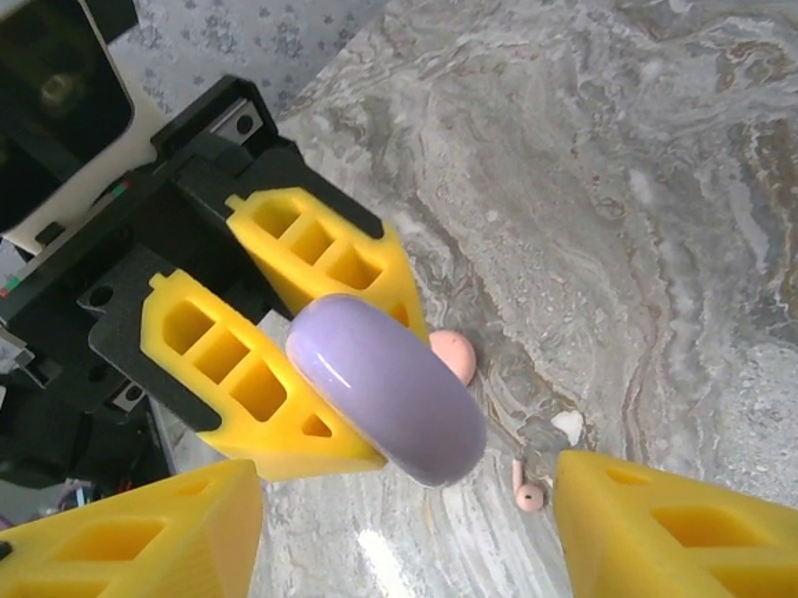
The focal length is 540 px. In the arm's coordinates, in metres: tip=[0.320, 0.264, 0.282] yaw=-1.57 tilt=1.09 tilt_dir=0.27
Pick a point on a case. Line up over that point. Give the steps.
Case: pixel (385, 386)
Spot straight below the gripper: (426, 487)
Error right in the image ~ -0.002 m
Error up in the image ~ 0.016 m
Image right, in the arm's axes = (cos(yaw), sin(yaw)) = (cos(-1.57), sin(-1.57)) = (0.001, -1.000)
Image up, in the arm's axes = (-sin(yaw), cos(yaw)) = (1.000, 0.001)
Move = error right * image right + error up * image up = -0.002 * (0.001, -1.000) + 0.016 * (1.000, 0.001) = (0.016, 0.002) m
New position = tip + move = (0.320, 0.264) + (0.016, 0.002) = (0.336, 0.266) m
Distance to move = sqrt(0.016**2 + 0.002**2) = 0.016 m
Lined up to begin with (within 0.02 m)? 0.016 < 0.02, so yes
